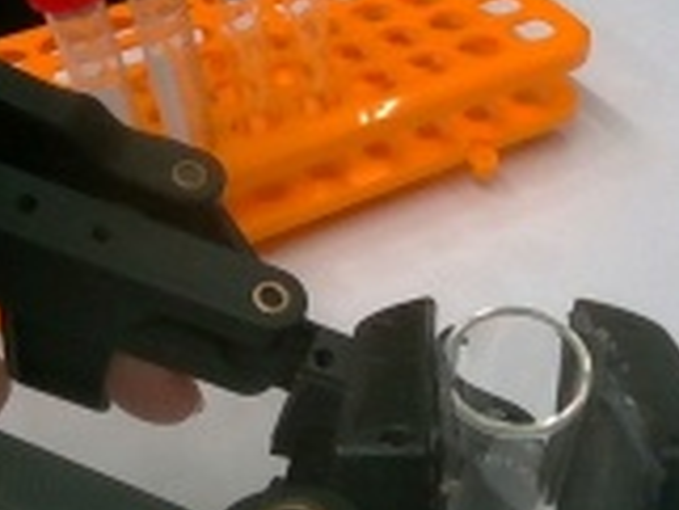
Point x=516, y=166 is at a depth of 0.366m.
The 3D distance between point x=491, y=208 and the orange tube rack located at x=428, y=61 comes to 0.060m.
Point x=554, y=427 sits 0.087m from the camera.
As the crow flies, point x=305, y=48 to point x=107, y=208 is 0.188m.
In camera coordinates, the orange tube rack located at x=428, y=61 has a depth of 0.344m.
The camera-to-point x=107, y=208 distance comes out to 0.133m.
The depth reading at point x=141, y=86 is 0.335m.
